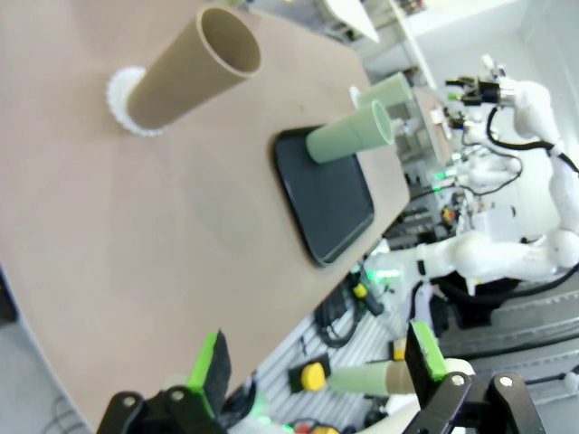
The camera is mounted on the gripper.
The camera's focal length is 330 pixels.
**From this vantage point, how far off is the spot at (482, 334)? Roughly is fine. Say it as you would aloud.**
three hundred one centimetres

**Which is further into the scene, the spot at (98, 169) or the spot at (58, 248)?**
the spot at (98, 169)

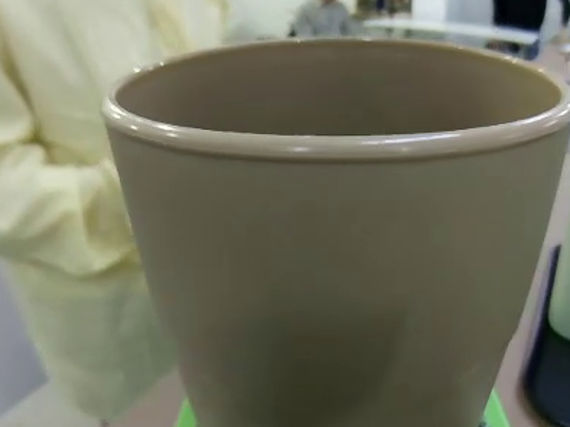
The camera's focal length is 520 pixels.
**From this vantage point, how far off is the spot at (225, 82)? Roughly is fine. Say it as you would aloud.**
twelve centimetres

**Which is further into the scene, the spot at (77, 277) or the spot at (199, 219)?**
the spot at (77, 277)

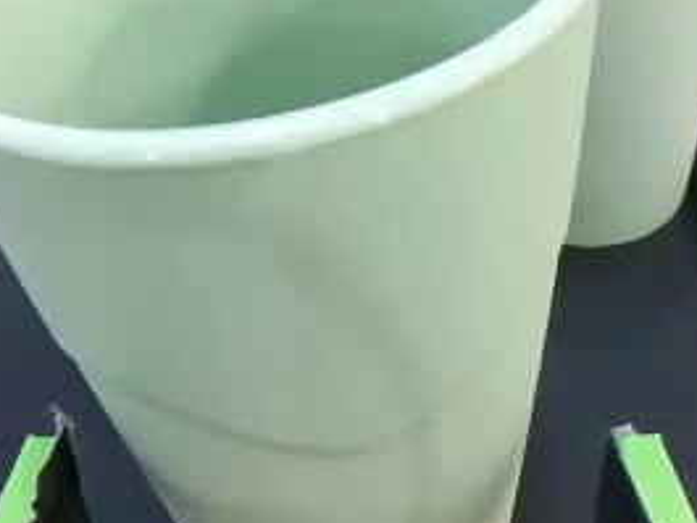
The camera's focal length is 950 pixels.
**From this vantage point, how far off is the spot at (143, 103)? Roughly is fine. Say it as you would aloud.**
sixteen centimetres

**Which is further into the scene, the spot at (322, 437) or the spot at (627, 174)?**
the spot at (627, 174)

